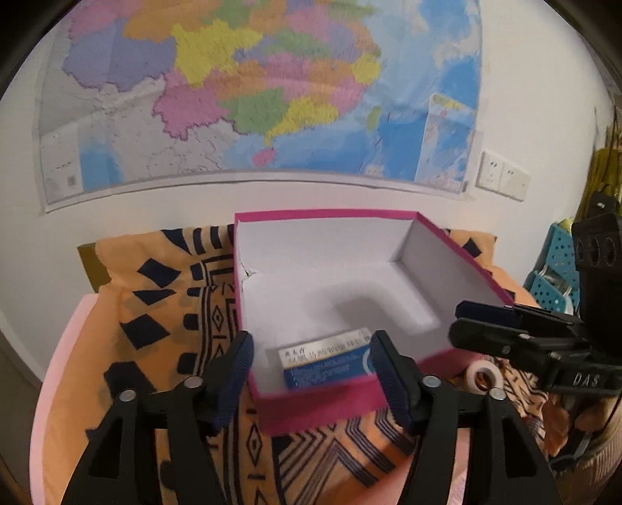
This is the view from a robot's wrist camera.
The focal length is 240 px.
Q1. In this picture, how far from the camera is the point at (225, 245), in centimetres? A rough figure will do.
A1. 36 centimetres, roughly.

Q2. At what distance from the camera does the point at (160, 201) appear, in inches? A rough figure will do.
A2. 13 inches or so.

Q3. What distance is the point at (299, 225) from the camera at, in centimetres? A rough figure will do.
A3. Its depth is about 33 centimetres.

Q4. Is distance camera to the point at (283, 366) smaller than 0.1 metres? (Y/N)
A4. N

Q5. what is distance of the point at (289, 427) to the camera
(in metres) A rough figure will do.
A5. Its depth is about 0.17 metres.

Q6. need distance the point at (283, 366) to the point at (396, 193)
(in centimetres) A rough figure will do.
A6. ~36 centimetres

